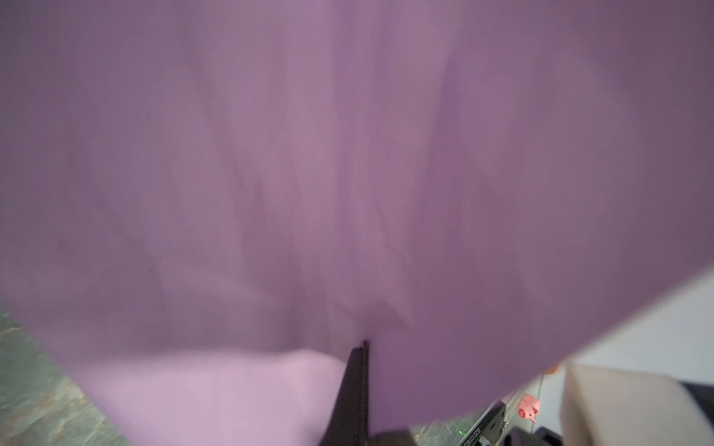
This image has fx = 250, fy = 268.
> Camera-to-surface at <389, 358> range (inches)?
4.2 inches
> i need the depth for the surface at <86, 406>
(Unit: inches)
4.0 inches
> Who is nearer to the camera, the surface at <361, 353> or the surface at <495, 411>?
The surface at <361, 353>
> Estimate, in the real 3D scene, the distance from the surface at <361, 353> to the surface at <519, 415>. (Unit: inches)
22.7 inches
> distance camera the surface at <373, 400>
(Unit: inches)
2.7 inches
